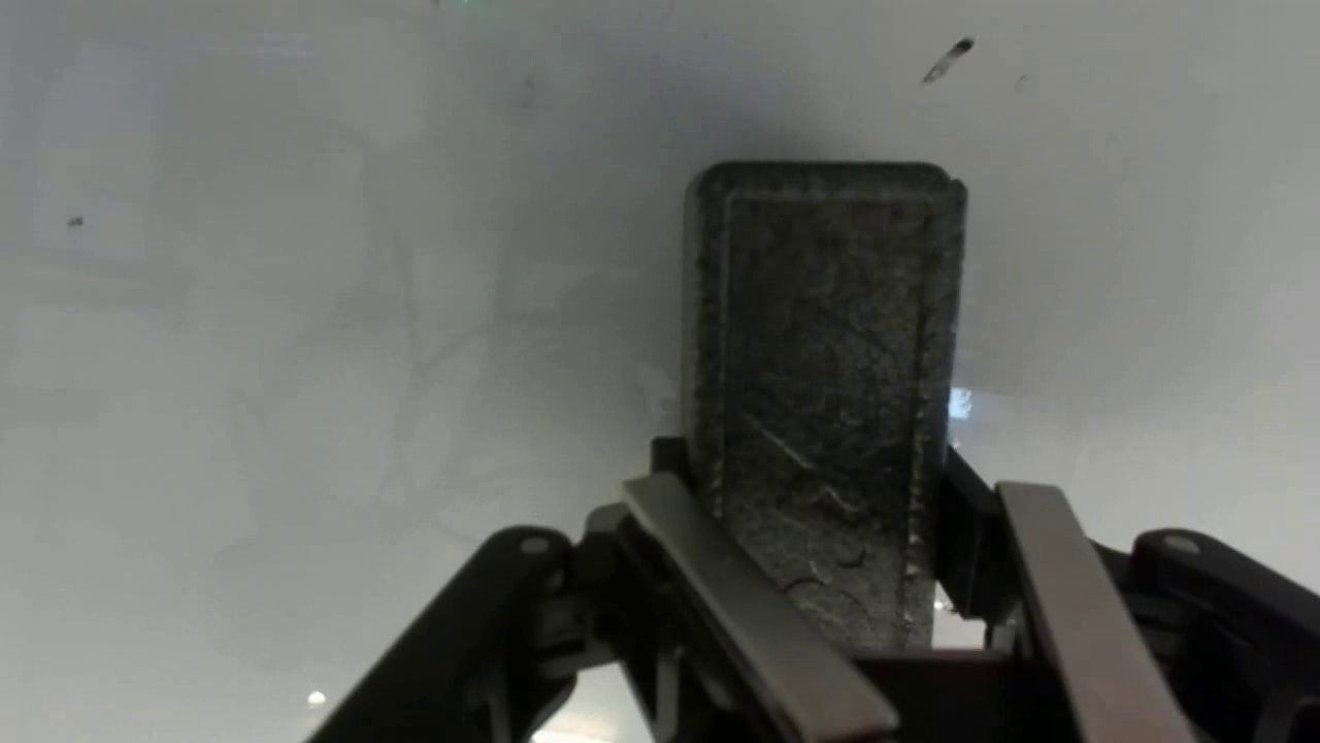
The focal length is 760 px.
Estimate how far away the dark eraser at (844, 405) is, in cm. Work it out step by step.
Physical size ≈ 4.9 cm
Opposite edges: (682, 403), (947, 407)
Size in pixels = √((947 - 682)² + (407 - 403)²) = 265 px
Distance from the camera = focal length · physical size / size in pixels = 760 · 4.9 / 265 = 14.1 cm
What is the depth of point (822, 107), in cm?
18.2
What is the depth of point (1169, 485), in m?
0.202
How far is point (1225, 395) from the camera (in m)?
0.197
